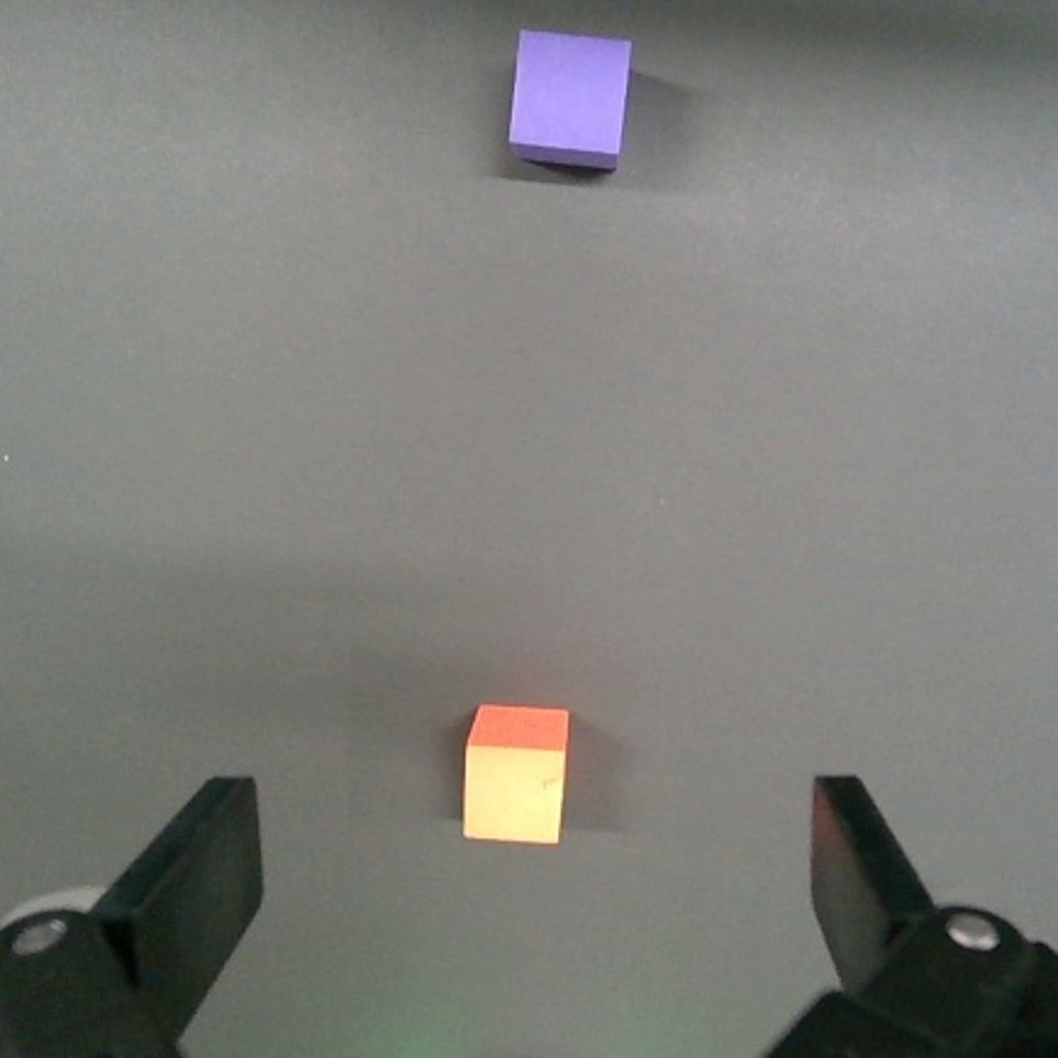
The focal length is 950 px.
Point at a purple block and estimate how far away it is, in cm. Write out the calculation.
Location: (569, 81)
Edge pixels: (562, 162), (576, 36)
Size in pixels = √((576 - 562)² + (162 - 36)²) = 127 px
Physical size ≈ 6.6 cm
Distance = focal length · physical size / size in pixels = 950 · 6.6 / 127 = 49.4 cm
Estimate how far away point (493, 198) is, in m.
0.579
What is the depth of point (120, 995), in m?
0.097
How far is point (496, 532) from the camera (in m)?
0.615
